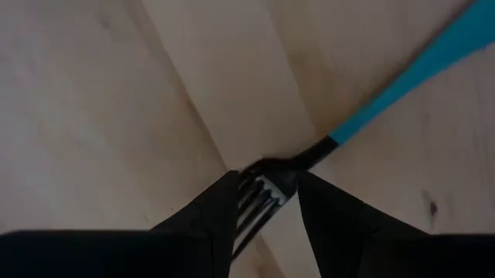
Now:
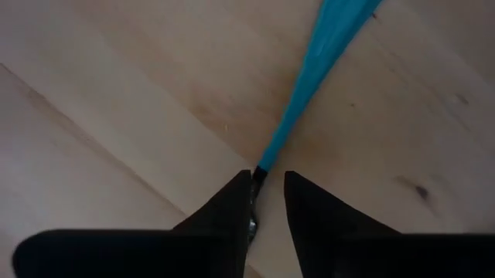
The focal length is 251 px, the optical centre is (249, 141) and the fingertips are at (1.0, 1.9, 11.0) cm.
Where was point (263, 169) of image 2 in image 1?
[334, 140]
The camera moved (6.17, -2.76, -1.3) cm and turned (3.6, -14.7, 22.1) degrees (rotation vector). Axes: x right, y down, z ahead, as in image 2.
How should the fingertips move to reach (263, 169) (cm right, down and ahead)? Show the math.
In image 1: (334, 140)
Lens distortion: small
Without the rotation = (334, 140) rotated by (-3.6, 14.7, -22.1) degrees = (408, 107)
Shift in x = 408 - 263 = 145 px
Pixels from centre = 408 - 249 = 159 px
Depth = (focal length * move right - pixels from centre * move ahead) / shift = (251 * 6.17 - 159 * (-1.3)) / 145 = (1548.67 - (-206.7)) / 145 = 1755.37 / 145 = 12.1 cm
Right of the camera = (x - centre x) * depth / focal length = (263 - 249) * 12.1 / 251 = 0.7 cm
Down from the camera = (y - centre y) * depth / focal length = (169 - 141) * 12.1 / 251 = 1.3 cm
From the fingertips = (right, down, depth) - fingertips = (0.7, 1.3, 12.1) - (1.0, 1.9, 11.0) = (-0.3, -0.6, 1.1) cm
Would closing now pinch that exact spot? maybe
